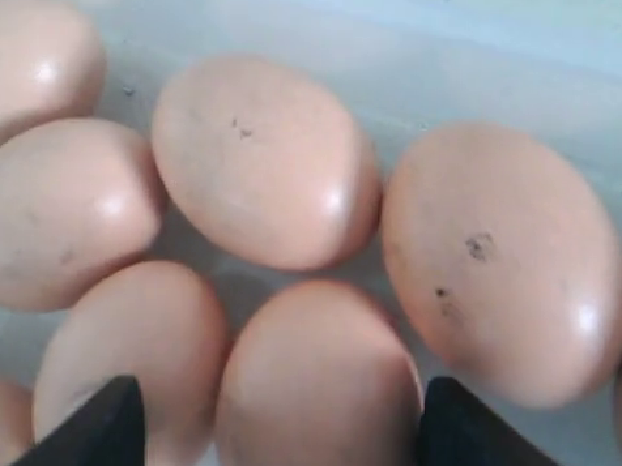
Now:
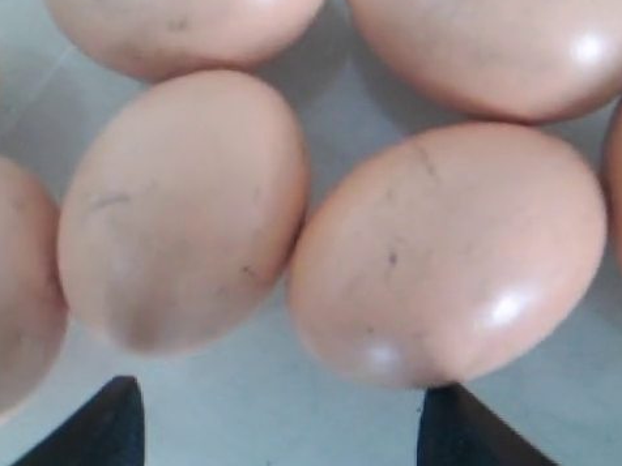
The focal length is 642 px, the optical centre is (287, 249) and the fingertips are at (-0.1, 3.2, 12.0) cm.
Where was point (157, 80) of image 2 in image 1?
[74, 300]
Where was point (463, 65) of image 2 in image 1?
[249, 233]
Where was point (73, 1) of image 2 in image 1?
out of view
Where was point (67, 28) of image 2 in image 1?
out of view
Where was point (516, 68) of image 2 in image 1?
[283, 228]
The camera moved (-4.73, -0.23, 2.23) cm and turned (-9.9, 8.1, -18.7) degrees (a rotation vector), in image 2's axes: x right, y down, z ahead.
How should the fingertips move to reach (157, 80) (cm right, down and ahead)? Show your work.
Same point in image 1: (74, 300)
Lens distortion: small
Corrected for the turn = (74, 300) rotated by (9.9, -8.1, 18.7) degrees = (-21, 99)
Shift in x = -21 - 157 = -178 px
Pixels from centre = -21 - 287 = -308 px
Depth = (focal length * move right - pixels from centre * move ahead) / shift = (642 * (-4.73) - (-308) * 2.23) / (-178) = (-3036.66 - (-686.84)) / (-178) = -2349.82 / (-178) = 13.2 cm
Right of the camera = (x - centre x) * depth / focal length = (157 - 287) * 13.2 / 642 = -2.7 cm
Down from the camera = (y - centre y) * depth / focal length = (80 - 249) * 13.2 / 642 = -3.5 cm
Offset = (right, down, depth) - fingertips = (-2.7, -3.5, 13.2) - (-0.1, 3.2, 12.0) = (-2.6, -6.7, 1.2) cm
If I closed now, would that point be between the fingertips? no
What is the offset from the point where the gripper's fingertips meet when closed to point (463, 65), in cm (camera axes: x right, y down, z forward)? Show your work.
Same point in image 1: (249, 233)
Lens distortion: small
Corrected for the turn = (249, 233) rotated by (9.9, -8.1, 18.7) degrees = (182, 94)
Shift in x = 182 - 463 = -281 px
Pixels from centre = 182 - 287 = -105 px
Depth = (focal length * move right - pixels from centre * move ahead) / shift = (642 * (-4.73) - (-105) * 2.23) / (-281) = (-3036.66 - (-234.15)) / (-281) = -2802.51 / (-281) = 10.0 cm
Right of the camera = (x - centre x) * depth / focal length = (463 - 287) * 10.0 / 642 = 2.7 cm
Down from the camera = (y - centre y) * depth / focal length = (65 - 249) * 10.0 / 642 = -2.9 cm
Offset = (right, down, depth) - fingertips = (2.7, -2.9, 10.0) - (-0.1, 3.2, 12.0) = (2.8, -6.1, -2.0) cm
If I closed now, would that point be between the fingertips? no
